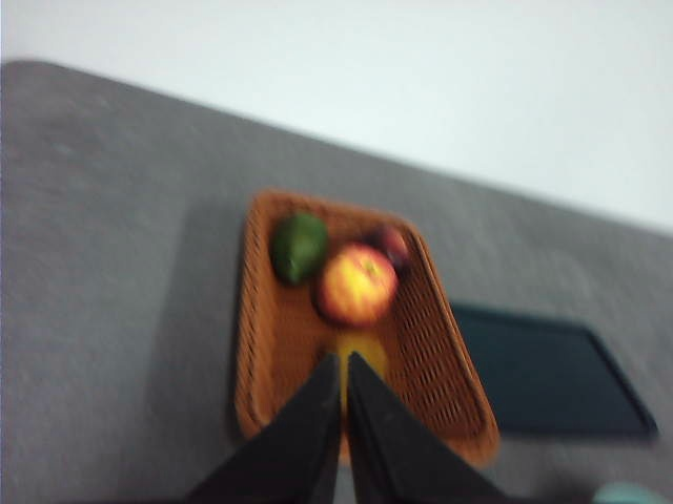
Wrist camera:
To fit around the red-yellow apple at <357, 282>, the fingers should spread 7.0 centimetres.
The Euclidean distance from the dark purple fruit at <392, 243> to the green fruit at <299, 247> measures 9.6 centimetres.
